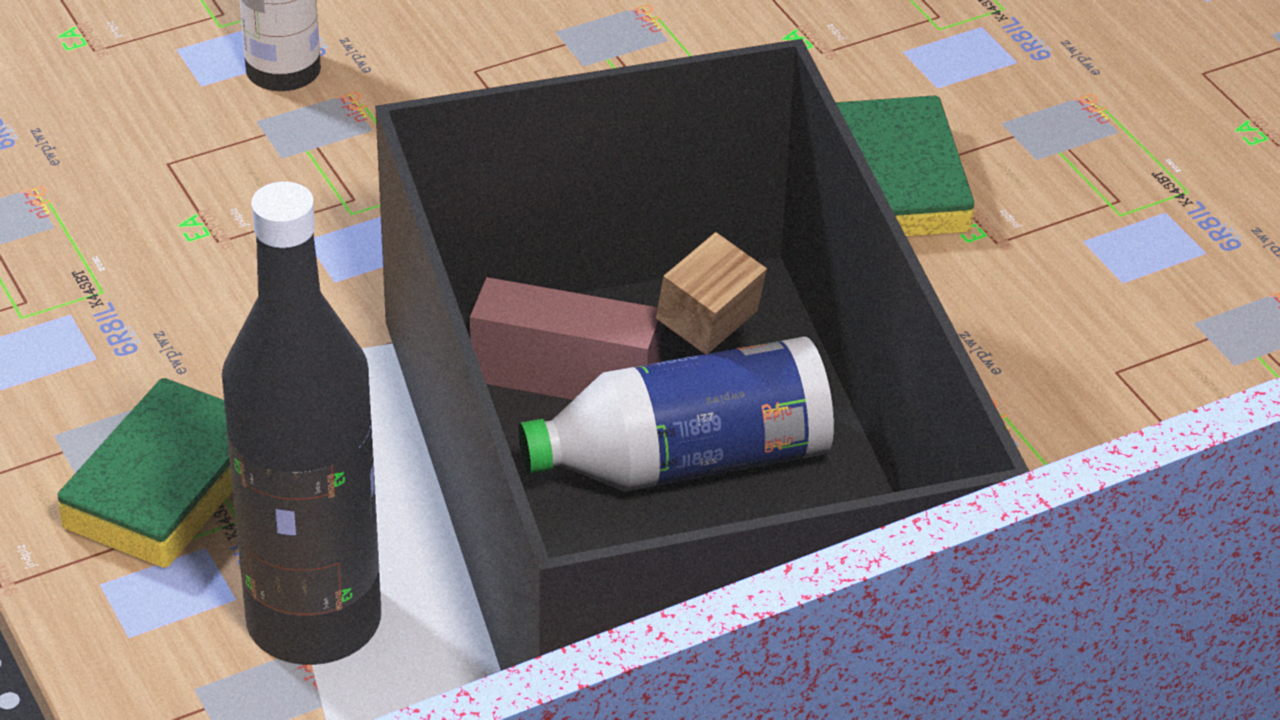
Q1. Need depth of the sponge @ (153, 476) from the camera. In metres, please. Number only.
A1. 1.78

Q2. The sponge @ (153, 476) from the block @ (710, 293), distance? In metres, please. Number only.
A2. 0.33

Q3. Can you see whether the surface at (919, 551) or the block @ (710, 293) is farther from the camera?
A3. block @ (710, 293)

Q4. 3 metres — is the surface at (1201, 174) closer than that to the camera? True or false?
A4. true

